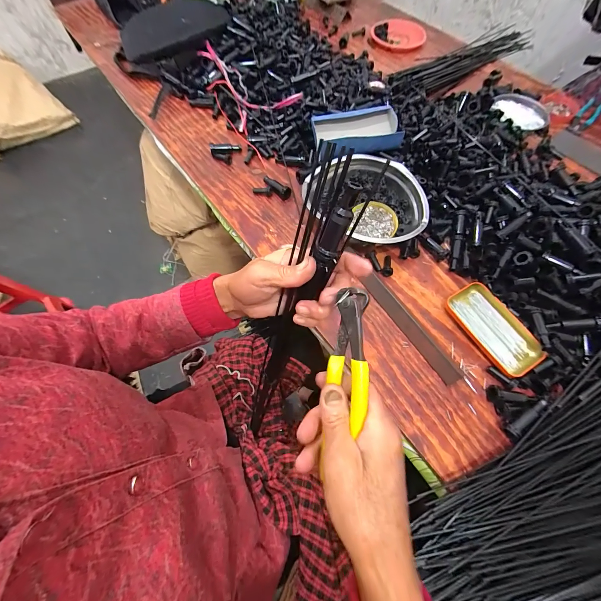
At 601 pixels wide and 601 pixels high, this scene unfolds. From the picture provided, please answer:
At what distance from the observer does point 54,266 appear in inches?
60.65

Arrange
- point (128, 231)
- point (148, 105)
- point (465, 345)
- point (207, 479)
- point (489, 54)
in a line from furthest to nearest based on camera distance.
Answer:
point (128, 231)
point (489, 54)
point (148, 105)
point (465, 345)
point (207, 479)

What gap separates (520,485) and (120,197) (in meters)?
2.041

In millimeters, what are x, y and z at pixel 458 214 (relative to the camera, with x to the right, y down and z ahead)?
(292, -159, 511)

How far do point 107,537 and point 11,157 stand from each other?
8.992 ft

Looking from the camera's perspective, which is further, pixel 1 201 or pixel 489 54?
pixel 1 201

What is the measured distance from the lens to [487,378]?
0.411 metres

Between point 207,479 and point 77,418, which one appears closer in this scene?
point 77,418

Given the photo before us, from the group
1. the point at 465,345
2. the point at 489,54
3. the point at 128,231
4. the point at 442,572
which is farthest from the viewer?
the point at 128,231

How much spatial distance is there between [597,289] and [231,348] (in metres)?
0.657

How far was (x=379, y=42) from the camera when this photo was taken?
0.868 m

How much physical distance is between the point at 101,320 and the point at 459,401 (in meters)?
0.480

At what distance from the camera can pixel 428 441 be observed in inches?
14.74

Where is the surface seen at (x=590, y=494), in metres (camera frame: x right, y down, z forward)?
(0.335, 0.224, 0.320)

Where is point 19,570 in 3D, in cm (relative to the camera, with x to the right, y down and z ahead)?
(-12.7, 12.2, 12.5)

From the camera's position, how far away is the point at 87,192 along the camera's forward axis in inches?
65.96

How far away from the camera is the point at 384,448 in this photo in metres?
0.196

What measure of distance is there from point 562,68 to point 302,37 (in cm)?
148.2

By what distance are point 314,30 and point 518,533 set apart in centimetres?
127.1

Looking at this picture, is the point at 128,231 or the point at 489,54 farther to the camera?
the point at 128,231

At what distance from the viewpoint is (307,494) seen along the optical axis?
0.414 m

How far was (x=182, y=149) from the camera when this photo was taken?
62.4 cm

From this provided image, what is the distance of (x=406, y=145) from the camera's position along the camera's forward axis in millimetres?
547
